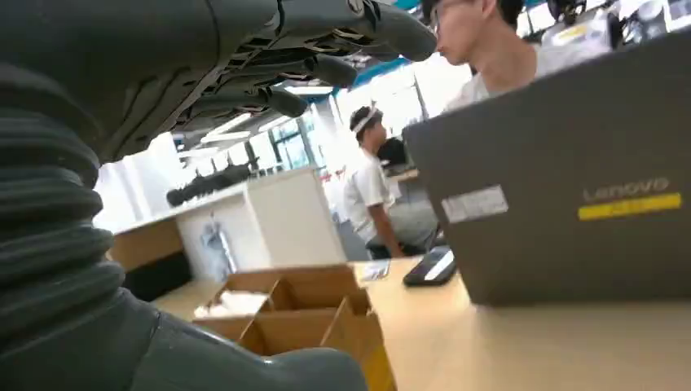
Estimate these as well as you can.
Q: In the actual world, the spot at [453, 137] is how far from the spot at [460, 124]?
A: 0.6 inches
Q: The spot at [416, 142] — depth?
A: 15.4 inches
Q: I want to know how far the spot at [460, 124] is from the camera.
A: 14.2 inches
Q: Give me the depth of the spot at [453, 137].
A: 14.5 inches
